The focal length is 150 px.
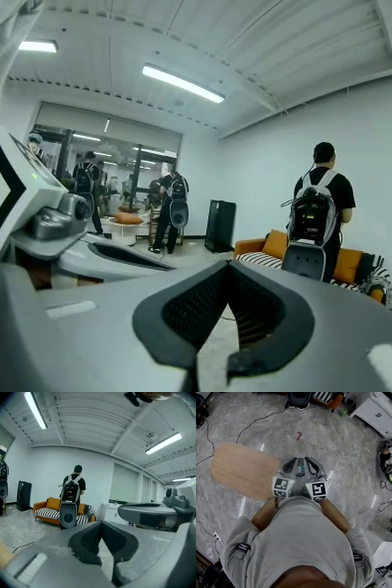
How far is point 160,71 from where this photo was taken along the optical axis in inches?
58.29

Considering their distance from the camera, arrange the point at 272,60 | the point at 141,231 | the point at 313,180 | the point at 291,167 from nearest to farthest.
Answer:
the point at 313,180, the point at 272,60, the point at 291,167, the point at 141,231

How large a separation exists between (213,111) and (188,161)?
124.8 centimetres

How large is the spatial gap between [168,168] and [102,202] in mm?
1664

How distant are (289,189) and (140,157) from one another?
309.1 centimetres

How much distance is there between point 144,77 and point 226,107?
1554mm

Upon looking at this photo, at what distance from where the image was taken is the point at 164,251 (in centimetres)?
271.3

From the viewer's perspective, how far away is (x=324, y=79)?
1176mm

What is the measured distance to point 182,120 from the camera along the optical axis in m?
3.366

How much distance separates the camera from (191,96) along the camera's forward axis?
8.101ft

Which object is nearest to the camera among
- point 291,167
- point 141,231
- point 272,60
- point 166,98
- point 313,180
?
point 313,180

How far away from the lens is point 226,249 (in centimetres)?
294.1

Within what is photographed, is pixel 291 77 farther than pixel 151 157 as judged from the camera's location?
No

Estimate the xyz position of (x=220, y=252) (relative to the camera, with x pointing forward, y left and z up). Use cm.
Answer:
(287.6, -46.3, -113.0)

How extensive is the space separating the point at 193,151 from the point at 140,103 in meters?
1.611

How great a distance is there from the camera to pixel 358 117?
95.6cm

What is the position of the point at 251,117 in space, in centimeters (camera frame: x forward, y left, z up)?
(256.5, -103.0, 153.8)

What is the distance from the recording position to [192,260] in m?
2.441

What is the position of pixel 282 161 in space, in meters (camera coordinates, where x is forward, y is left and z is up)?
(2.003, -1.299, 0.518)

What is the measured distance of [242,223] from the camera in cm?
272.5

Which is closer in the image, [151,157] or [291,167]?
[291,167]

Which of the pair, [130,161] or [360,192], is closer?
[360,192]

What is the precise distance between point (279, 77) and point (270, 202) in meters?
1.883
